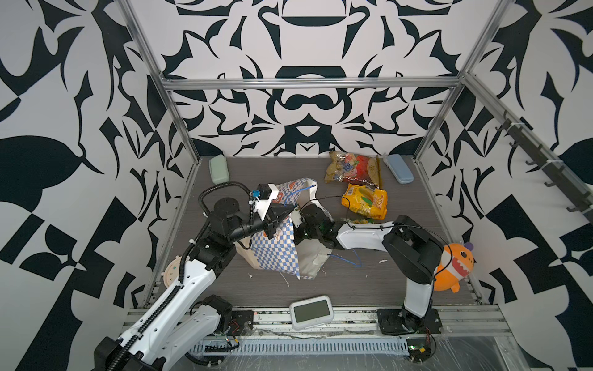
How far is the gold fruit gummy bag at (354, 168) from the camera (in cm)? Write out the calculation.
Endpoints: (328, 166), (381, 171)
Actual size ≈ 25.2 cm
Apparent size = sqrt((381 - 328)^2 + (171 - 166)^2) = 53 px
Focal length ≈ 230 px
Depth = focal length * actual size / apparent size = 230 * 25.2 / 53 = 109.4 cm
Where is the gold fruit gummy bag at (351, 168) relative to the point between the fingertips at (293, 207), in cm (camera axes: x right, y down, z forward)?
26.6, -13.7, 43.7
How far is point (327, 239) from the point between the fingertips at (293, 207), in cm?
14.5
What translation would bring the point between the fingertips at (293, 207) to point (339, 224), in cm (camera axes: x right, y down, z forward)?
14.0, 5.6, 3.5
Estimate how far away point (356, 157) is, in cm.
114.3
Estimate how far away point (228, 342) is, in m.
0.712
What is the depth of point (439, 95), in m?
1.006
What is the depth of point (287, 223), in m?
0.667
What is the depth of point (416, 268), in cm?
48.4
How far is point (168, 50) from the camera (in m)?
0.875
